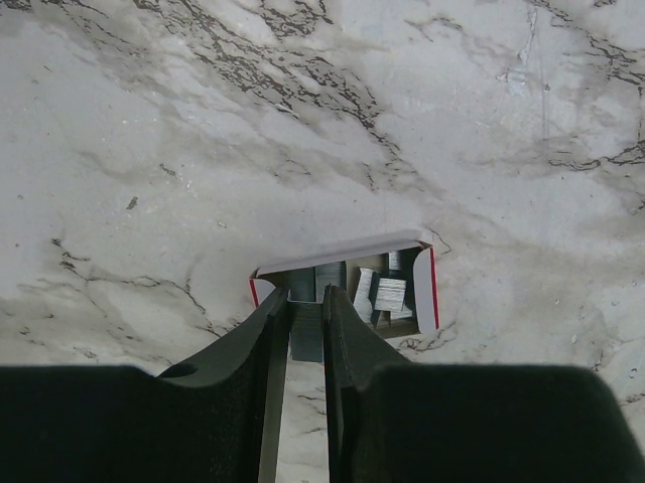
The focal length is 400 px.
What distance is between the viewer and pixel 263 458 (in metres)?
0.08

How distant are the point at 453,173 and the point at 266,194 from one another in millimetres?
73

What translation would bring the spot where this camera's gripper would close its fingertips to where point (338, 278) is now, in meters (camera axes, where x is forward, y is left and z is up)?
(0.012, -0.012, 0.006)

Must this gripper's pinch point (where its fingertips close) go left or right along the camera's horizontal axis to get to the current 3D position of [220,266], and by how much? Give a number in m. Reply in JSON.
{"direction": "left", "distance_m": 0.036}

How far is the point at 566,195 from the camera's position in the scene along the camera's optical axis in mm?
159

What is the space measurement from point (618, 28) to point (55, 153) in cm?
20.7

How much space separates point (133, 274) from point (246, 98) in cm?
8.5

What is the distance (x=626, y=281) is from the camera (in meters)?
0.17

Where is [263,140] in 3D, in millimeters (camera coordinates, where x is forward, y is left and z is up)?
(146, 23, 39)

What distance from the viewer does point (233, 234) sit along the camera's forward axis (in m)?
0.16

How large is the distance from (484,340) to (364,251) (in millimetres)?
74

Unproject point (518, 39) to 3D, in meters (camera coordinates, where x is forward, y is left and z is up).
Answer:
(0.138, -0.068, 0.073)

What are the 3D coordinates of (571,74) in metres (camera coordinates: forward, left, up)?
(0.143, -0.090, 0.063)

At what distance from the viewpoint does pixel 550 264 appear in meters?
0.17

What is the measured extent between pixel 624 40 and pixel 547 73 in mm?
28

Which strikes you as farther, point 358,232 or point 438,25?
point 358,232

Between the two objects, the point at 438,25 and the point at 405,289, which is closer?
the point at 438,25

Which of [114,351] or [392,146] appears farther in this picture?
[114,351]

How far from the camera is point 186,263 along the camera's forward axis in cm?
16.1

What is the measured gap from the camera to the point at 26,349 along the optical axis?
17.2 cm

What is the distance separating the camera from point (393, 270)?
0.525ft

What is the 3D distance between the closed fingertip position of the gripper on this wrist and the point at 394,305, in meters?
0.04

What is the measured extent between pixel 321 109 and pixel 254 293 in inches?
3.02

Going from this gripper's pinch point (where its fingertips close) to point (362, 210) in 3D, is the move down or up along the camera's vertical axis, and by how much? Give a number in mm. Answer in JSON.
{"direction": "up", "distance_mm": 33}

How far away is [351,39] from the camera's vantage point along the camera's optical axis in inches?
5.33
